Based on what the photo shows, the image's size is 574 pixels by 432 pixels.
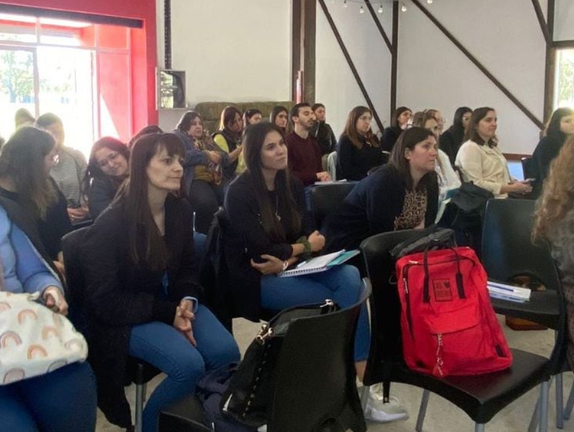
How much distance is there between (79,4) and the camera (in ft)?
28.3

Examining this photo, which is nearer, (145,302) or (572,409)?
(145,302)

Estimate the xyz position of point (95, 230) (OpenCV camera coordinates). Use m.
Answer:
(-0.64, 0.05, 2.22)

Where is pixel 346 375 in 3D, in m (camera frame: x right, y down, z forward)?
(0.16, 0.43, 1.78)

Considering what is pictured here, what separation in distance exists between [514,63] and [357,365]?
10.9 metres

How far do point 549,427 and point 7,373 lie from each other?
85.8 inches

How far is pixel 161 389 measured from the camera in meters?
2.15

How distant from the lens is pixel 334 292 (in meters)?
2.79

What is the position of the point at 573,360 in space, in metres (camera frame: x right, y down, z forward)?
(0.95, 0.48, 2.25)

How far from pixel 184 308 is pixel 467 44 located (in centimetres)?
1188

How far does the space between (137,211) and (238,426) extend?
3.10ft

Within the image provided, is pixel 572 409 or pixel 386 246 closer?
pixel 386 246

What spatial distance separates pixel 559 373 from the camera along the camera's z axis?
2368mm

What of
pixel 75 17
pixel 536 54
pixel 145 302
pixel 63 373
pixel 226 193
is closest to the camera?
pixel 63 373

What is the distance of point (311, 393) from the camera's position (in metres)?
1.60

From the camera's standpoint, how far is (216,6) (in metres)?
10.7

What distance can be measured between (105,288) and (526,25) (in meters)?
11.7

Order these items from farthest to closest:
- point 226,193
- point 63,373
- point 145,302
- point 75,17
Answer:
point 75,17 → point 226,193 → point 145,302 → point 63,373

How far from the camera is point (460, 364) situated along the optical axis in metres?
2.08

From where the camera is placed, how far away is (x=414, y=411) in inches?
114

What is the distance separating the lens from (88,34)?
974 centimetres

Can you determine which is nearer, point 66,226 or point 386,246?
point 386,246

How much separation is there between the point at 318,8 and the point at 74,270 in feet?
36.4
